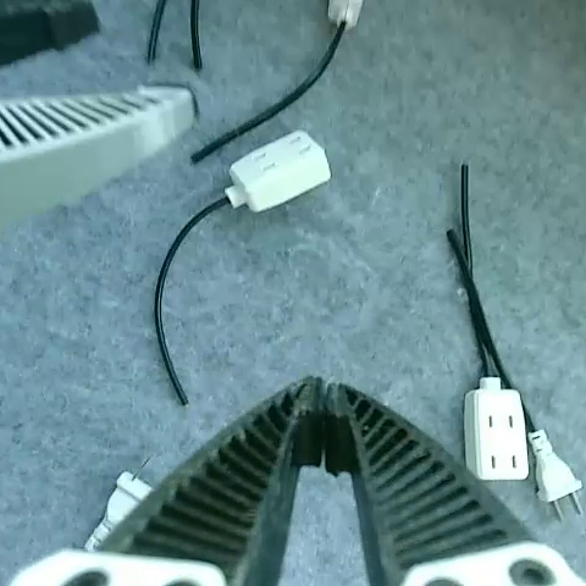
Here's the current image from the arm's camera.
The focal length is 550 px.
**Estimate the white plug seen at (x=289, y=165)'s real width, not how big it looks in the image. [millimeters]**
About 33 mm.

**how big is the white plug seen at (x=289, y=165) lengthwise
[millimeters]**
About 57 mm.

